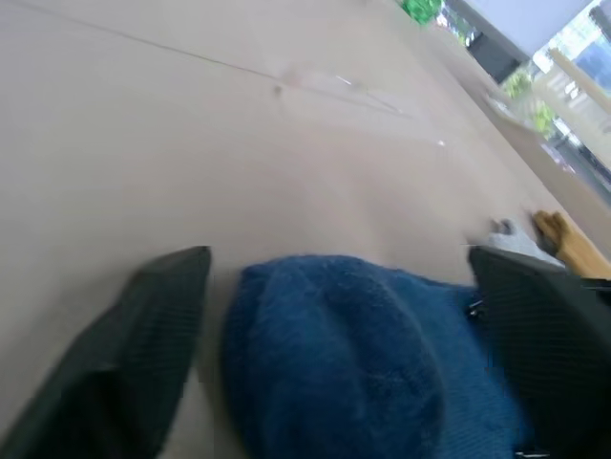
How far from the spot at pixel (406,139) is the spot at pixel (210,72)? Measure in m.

0.150 meters.

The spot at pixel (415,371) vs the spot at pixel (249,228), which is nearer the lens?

The spot at pixel (415,371).

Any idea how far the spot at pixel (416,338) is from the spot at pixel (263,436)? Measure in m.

0.045 meters.

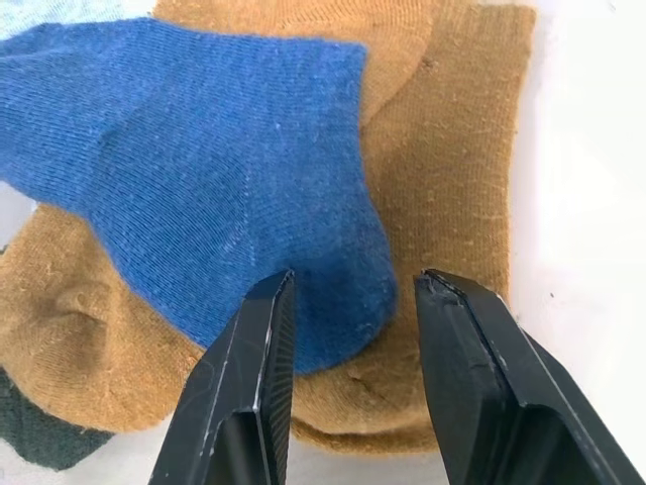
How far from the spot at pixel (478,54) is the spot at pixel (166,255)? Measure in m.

0.108 meters.

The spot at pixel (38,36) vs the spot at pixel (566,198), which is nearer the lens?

The spot at pixel (566,198).

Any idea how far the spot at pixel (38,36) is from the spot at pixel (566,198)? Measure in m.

0.181 meters.

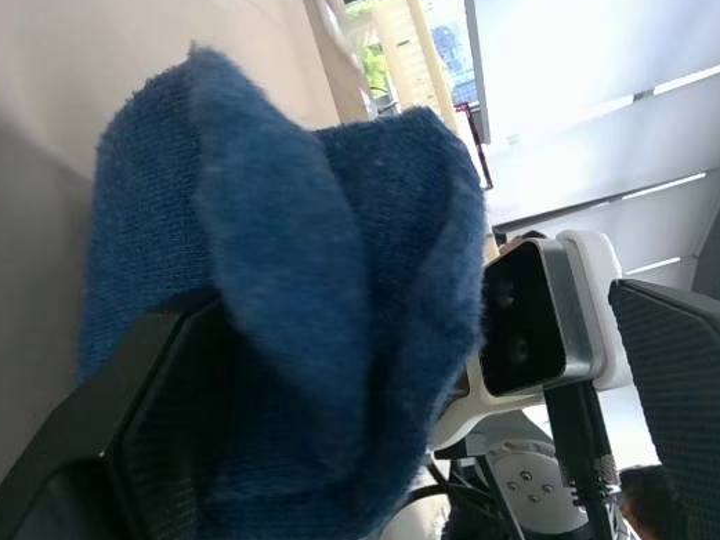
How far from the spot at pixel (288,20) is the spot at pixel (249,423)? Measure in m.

0.393 meters.

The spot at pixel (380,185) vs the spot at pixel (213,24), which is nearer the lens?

The spot at pixel (380,185).

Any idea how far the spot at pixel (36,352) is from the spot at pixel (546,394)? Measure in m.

0.130 meters.

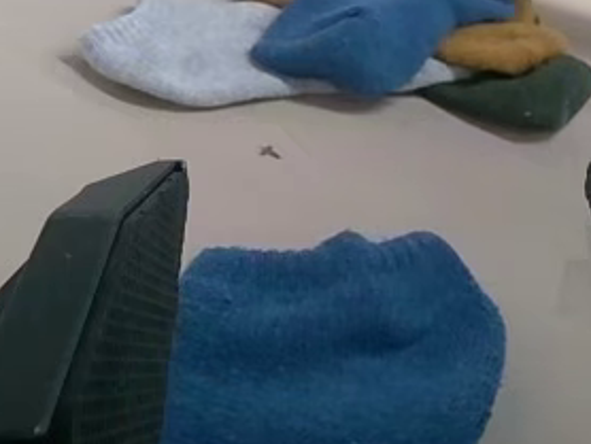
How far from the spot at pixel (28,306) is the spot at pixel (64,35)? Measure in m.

0.276 meters.

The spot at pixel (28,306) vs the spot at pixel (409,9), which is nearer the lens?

The spot at pixel (28,306).

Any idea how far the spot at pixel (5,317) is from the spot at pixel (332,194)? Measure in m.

0.205 meters.

